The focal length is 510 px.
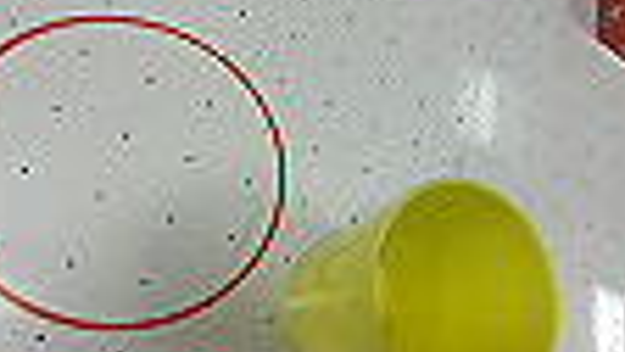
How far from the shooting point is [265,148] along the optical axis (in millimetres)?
226

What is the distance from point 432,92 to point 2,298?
0.215 metres

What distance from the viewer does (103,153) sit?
19.8 cm

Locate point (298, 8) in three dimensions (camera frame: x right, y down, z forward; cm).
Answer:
(-0.7, -8.4, 25.3)

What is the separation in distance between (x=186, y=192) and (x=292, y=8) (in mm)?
108

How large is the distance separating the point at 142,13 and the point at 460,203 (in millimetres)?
153

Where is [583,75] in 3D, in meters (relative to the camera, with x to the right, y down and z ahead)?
(0.185, -0.069, 0.336)

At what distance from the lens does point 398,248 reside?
21.5 centimetres

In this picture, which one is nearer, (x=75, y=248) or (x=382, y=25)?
(x=75, y=248)

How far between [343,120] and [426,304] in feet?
0.311

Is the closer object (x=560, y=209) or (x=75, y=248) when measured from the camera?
(x=75, y=248)

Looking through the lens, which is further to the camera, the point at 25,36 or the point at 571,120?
the point at 571,120

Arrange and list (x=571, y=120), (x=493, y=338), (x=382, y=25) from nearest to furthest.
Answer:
1. (x=493, y=338)
2. (x=382, y=25)
3. (x=571, y=120)

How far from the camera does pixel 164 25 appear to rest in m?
0.221

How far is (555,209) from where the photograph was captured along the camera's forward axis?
0.292 metres

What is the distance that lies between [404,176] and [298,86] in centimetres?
6.9

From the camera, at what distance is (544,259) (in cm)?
16.3

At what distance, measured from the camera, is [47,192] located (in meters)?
0.187

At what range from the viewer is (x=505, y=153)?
0.939ft

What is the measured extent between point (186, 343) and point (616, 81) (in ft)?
1.099

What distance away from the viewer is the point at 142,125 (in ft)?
0.679

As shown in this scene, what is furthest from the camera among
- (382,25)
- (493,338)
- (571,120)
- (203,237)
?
(571,120)

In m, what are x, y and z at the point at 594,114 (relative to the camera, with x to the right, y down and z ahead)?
(0.190, -0.041, 0.331)
